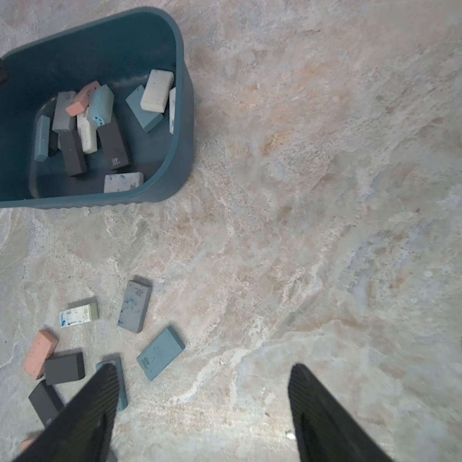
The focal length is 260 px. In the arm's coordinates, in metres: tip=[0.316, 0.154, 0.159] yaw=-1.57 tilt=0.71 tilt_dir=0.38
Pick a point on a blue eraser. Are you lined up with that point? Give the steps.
Blue eraser: at (166, 347)
Going straight down, the gripper lands at: (257, 323)
Offset right in the image ~ -0.084 m
Offset up in the image ~ -0.023 m
Image right, in the arm's axes = (cos(yaw), sin(yaw)) = (cos(-1.57), sin(-1.57)) = (0.001, -1.000)
Image up, in the arm's axes = (-sin(yaw), cos(yaw)) = (1.000, 0.001)
Move = offset right * image right + offset up * image up = -0.084 * (0.001, -1.000) + (-0.023) * (1.000, 0.001) = (-0.023, 0.084) m
Goal = tip + move = (0.316, 0.154) + (-0.023, 0.084) = (0.293, 0.238) m
Distance to move = sqrt((-0.023)**2 + 0.084**2) = 0.087 m
Lined up (within 0.02 m)? 0.087 >= 0.02, so no
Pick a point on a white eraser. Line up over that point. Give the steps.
White eraser: at (154, 100)
Going straight down, the gripper lands at: (257, 323)
Offset right in the image ~ -0.095 m
Offset up in the image ~ 0.205 m
Image right, in the arm's axes = (cos(yaw), sin(yaw)) = (cos(-1.57), sin(-1.57)) = (0.001, -1.000)
Image up, in the arm's axes = (-sin(yaw), cos(yaw)) = (1.000, 0.001)
Move = offset right * image right + offset up * image up = -0.095 * (0.001, -1.000) + 0.205 * (1.000, 0.001) = (0.205, 0.095) m
Goal = tip + move = (0.316, 0.154) + (0.205, 0.095) = (0.521, 0.249) m
Distance to move = sqrt(0.205**2 + 0.095**2) = 0.226 m
Already lined up (within 0.02 m)? 0.226 >= 0.02, so no
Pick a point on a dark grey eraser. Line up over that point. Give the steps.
Dark grey eraser: at (46, 401)
Going straight down, the gripper lands at: (257, 323)
Offset right in the image ~ -0.225 m
Offset up in the image ~ -0.086 m
Image right, in the arm's axes = (cos(yaw), sin(yaw)) = (cos(-1.57), sin(-1.57)) = (0.001, -1.000)
Image up, in the arm's axes = (-sin(yaw), cos(yaw)) = (1.000, 0.001)
Move = offset right * image right + offset up * image up = -0.225 * (0.001, -1.000) + (-0.086) * (1.000, 0.001) = (-0.086, 0.225) m
Goal = tip + move = (0.316, 0.154) + (-0.086, 0.225) = (0.230, 0.379) m
Distance to move = sqrt((-0.086)**2 + 0.225**2) = 0.241 m
Already lined up (within 0.02 m)? 0.241 >= 0.02, so no
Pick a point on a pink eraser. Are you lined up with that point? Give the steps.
Pink eraser: at (43, 345)
Going straight down, the gripper lands at: (257, 323)
Offset right in the image ~ -0.234 m
Offset up in the image ~ -0.033 m
Image right, in the arm's axes = (cos(yaw), sin(yaw)) = (cos(-1.57), sin(-1.57)) = (0.001, -1.000)
Image up, in the arm's axes = (-sin(yaw), cos(yaw)) = (1.000, 0.001)
Move = offset right * image right + offset up * image up = -0.234 * (0.001, -1.000) + (-0.033) * (1.000, 0.001) = (-0.033, 0.234) m
Goal = tip + move = (0.316, 0.154) + (-0.033, 0.234) = (0.283, 0.388) m
Distance to move = sqrt((-0.033)**2 + 0.234**2) = 0.236 m
Lined up (within 0.02 m)? 0.236 >= 0.02, so no
